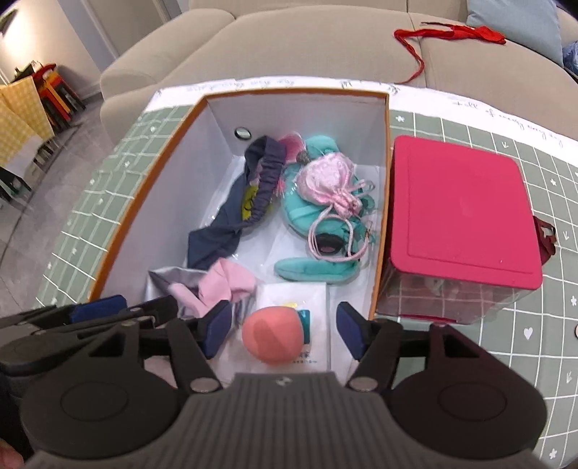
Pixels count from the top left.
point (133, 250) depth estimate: 22.2 centimetres
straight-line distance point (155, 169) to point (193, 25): 97.9 centimetres
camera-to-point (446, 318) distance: 22.3 centimetres
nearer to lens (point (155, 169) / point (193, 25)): point (155, 169)
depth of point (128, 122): 72.1 centimetres
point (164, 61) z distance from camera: 67.0 centimetres
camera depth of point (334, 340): 24.1 centimetres
